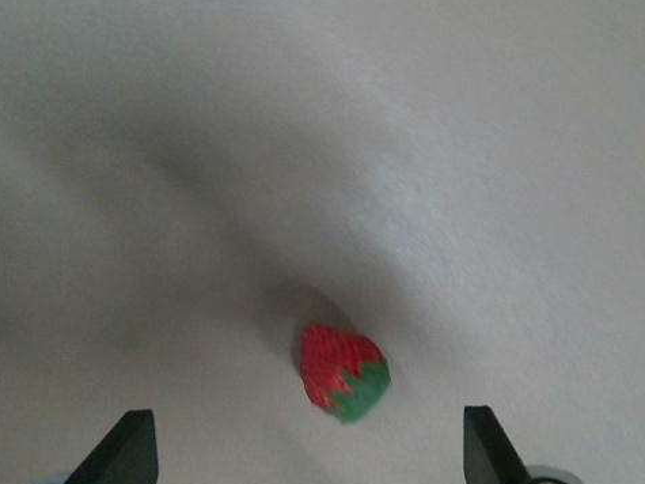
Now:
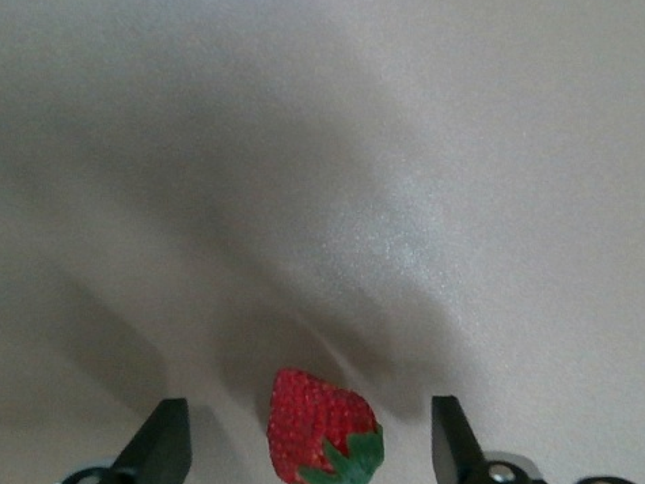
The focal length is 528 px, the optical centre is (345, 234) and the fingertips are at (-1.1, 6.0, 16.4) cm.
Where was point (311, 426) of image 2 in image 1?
[332, 361]
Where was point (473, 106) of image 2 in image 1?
[445, 108]
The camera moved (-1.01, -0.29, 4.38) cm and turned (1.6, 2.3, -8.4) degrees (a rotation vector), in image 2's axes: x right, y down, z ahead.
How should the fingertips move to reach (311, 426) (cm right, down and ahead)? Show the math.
In image 1: (332, 361)
Lens distortion: small
Corrected for the turn = (332, 361) rotated by (-1.6, -2.3, 8.4) degrees = (291, 372)
Disparity in y = 372 − 426 = -54 px
Pixels from centre = 372 − 234 = 138 px
Depth = (focal length × move down − pixels from centre × move ahead) / disparity = (528 × (-0.29) − 138 × 4.38) / (-54) = (-153.12 − 604.44) / (-54) = -757.56 / (-54) = 14.0 cm
Right of the camera = (x − centre x) × depth / focal length = (311 − 345) × 14.0 / 528 = -0.9 cm
Down from the camera = (y − centre y) × depth / focal length = (426 − 234) × 14.0 / 528 = 5.1 cm
From the fingertips = (right, down, depth) − fingertips = (-0.9, 5.1, 14.0) − (-1.1, 6.0, 16.4) = (0.2, -0.9, -2.4) cm
Between the fingers? maybe
